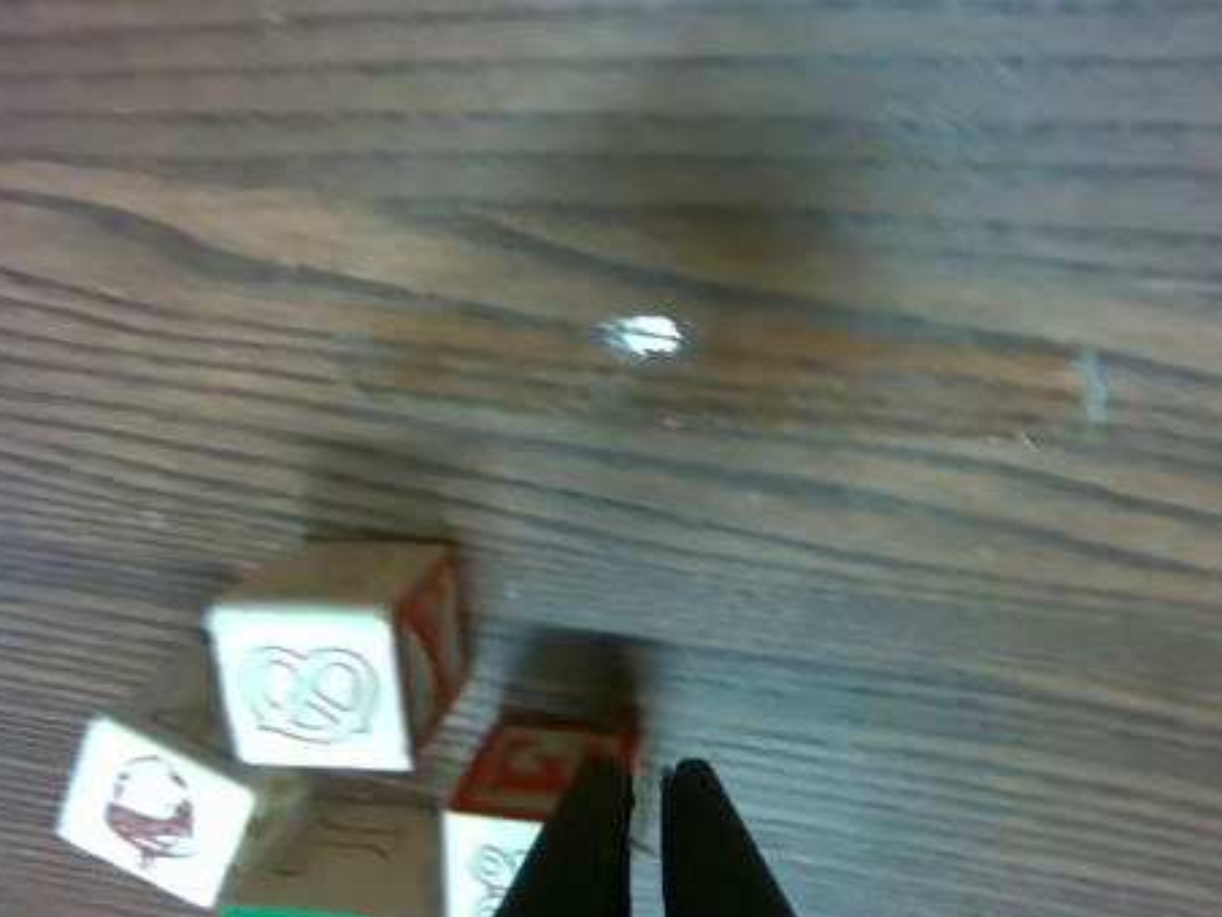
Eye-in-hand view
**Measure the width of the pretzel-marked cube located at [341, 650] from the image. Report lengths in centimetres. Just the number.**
4.3

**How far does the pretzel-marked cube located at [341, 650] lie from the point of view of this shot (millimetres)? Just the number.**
137

